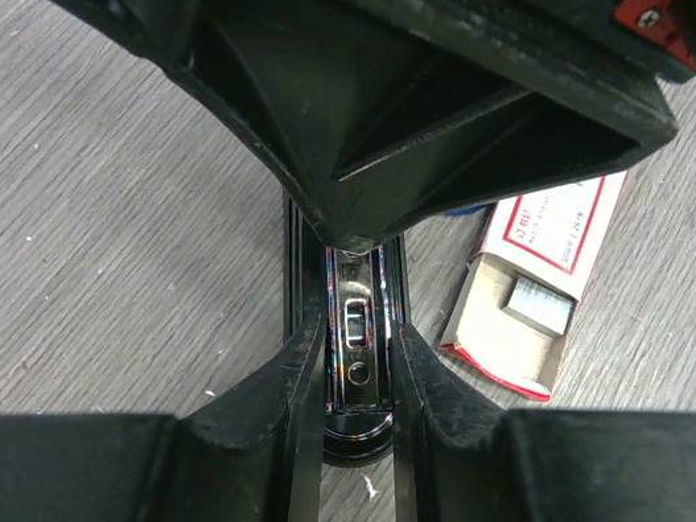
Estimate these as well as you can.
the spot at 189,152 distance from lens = 18.2 centimetres
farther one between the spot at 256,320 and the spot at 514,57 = the spot at 256,320
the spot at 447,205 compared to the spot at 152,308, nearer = the spot at 447,205
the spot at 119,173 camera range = 17.9 centimetres
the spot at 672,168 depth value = 19.2 centimetres
